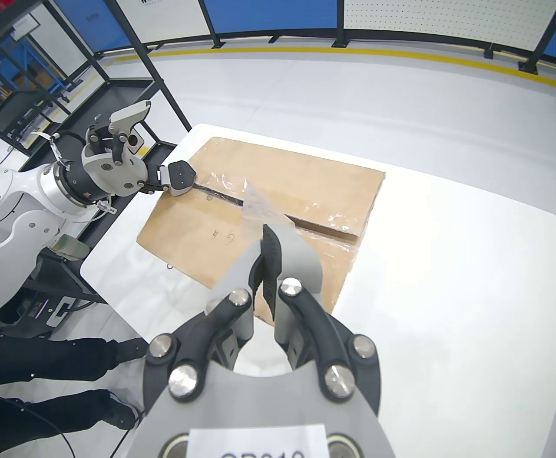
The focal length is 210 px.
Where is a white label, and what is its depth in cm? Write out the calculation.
Location: (288, 441)
Edge pixels: (188, 441), (326, 441)
Apparent span = 326 − 188 = 138 px
Physical span ≈ 3.2 cm
Distance from the camera = focal length × physical span / apparent span = 210 × 3.2 / 138 = 4.9 cm
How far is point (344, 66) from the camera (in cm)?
170.1
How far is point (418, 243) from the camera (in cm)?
38.7
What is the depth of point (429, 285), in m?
0.356
